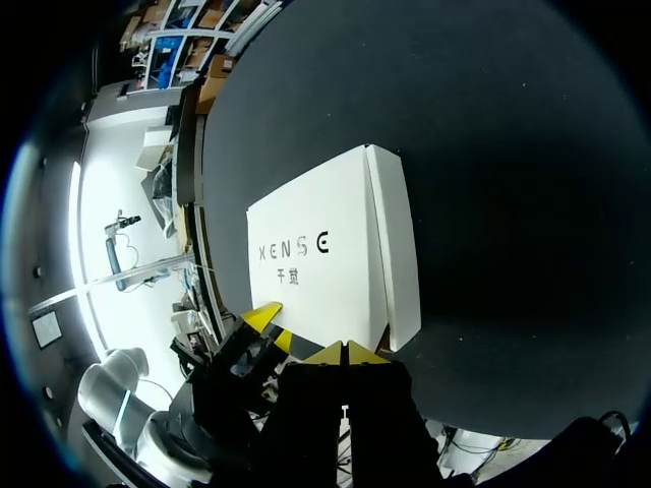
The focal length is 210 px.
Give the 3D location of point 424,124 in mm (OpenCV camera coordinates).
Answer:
(62, -100, 127)

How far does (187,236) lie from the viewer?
1.10m

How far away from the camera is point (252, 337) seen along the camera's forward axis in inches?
7.27

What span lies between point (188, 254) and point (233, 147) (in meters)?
1.14

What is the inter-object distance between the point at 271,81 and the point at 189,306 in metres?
1.78

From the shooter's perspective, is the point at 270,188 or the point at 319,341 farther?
the point at 270,188

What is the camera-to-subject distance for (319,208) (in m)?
0.16

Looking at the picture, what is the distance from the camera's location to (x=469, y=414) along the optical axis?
139 mm

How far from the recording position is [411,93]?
4.90 inches

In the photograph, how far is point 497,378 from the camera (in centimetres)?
12.0

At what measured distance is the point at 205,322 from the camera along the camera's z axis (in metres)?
1.22

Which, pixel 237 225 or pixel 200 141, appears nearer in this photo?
pixel 237 225

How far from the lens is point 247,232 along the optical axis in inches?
14.43

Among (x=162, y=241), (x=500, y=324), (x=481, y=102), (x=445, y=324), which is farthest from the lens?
(x=162, y=241)

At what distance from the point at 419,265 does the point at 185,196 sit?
196.8 centimetres

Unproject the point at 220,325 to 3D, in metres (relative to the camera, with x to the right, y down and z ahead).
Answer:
(-0.799, 0.437, 1.209)

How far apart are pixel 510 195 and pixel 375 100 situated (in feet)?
0.44

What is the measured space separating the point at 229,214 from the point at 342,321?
40.3cm

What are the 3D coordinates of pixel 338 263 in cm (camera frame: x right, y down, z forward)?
(-0.2, 0.3, 14.8)

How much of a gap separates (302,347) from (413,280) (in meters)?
0.23

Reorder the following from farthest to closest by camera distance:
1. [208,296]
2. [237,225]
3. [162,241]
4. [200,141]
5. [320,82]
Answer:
[162,241], [200,141], [208,296], [237,225], [320,82]

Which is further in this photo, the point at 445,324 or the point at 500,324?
the point at 445,324

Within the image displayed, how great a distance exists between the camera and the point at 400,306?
0.464 feet
